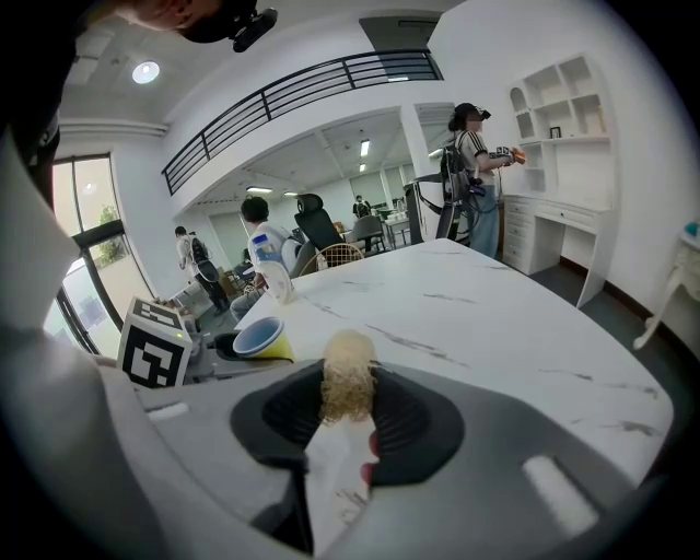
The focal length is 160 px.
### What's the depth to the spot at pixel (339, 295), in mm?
The depth is 400 millimeters.

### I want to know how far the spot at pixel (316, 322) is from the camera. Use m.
Depth: 0.329 meters.

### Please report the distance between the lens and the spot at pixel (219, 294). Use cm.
About 284.4 centimeters from the camera.

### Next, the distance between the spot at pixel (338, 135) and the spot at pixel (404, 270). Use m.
approx 3.836 meters

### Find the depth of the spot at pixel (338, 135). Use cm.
Roughly 279.5 centimeters.

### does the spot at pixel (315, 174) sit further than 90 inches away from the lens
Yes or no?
Yes.

